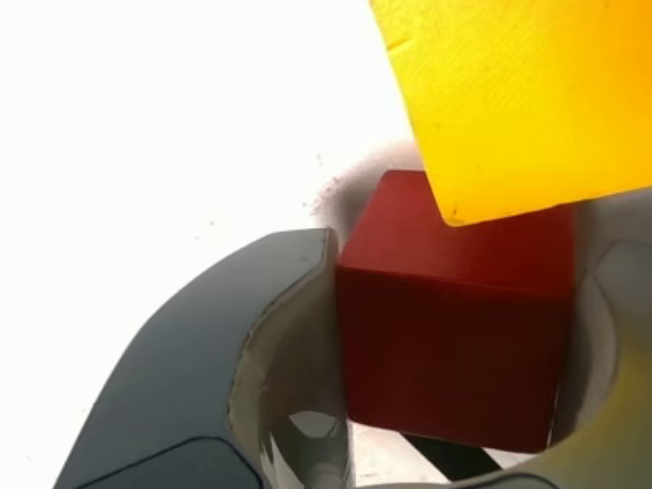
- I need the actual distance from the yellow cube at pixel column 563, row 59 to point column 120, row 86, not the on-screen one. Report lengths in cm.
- 10.6cm.
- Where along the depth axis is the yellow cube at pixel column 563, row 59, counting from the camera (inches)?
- 3.2in.
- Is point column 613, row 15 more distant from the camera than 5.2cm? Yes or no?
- Yes.
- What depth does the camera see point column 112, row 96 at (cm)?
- 15.3cm.
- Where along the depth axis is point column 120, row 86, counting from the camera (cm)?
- 15.1cm.
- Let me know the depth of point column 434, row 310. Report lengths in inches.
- 4.2in.
